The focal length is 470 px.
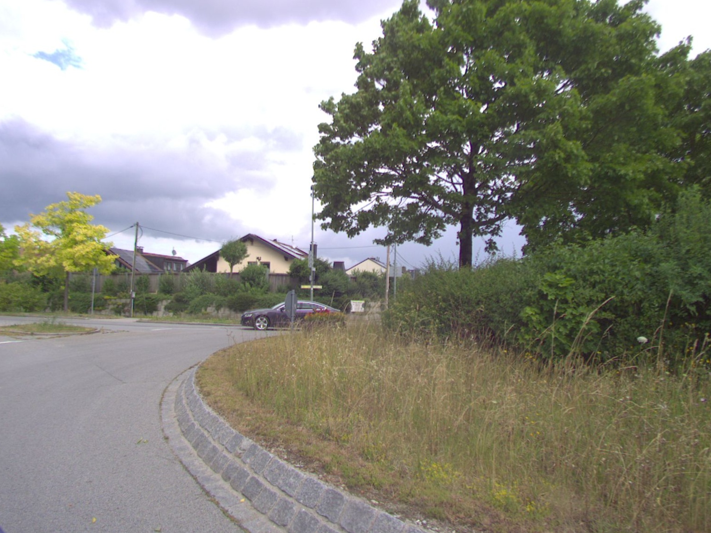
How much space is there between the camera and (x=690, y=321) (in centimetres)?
553

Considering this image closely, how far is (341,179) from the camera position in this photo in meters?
10.4

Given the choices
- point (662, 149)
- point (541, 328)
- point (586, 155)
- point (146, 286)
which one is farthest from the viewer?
point (146, 286)

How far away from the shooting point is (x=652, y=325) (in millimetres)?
5503

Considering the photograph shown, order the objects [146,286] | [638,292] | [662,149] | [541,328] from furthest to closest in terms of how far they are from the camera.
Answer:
[146,286]
[662,149]
[541,328]
[638,292]

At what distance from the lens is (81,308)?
3383 cm

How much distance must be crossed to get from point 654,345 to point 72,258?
90.8 feet

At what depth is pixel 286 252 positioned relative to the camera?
54.2m

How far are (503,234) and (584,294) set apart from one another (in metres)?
3.78

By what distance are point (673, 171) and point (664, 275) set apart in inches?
234

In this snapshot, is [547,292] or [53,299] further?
[53,299]

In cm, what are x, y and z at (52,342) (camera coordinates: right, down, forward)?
(-1008, 244, 1494)

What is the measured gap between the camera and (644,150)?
1001cm

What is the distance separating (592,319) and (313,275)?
89.9 ft

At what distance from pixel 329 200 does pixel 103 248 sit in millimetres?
21571

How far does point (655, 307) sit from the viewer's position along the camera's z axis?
545cm

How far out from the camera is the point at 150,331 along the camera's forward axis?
21186mm

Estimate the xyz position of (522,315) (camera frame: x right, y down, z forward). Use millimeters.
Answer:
(2316, 669, 6606)

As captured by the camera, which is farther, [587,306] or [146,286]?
[146,286]

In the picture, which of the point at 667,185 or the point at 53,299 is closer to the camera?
the point at 667,185

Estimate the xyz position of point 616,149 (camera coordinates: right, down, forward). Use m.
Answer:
(4.56, -2.00, 8.43)

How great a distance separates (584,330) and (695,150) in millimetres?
10313

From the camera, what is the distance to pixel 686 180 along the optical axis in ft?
40.2
